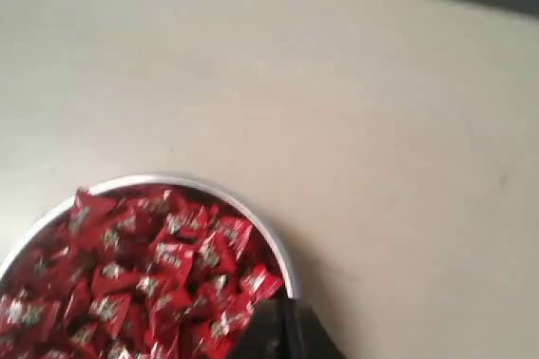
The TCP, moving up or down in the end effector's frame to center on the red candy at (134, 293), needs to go 4 in down.
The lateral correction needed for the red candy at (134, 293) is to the left.
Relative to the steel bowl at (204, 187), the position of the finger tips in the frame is lower.
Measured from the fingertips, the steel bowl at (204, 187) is 10 in away.
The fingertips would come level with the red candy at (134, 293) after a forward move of 7 in.
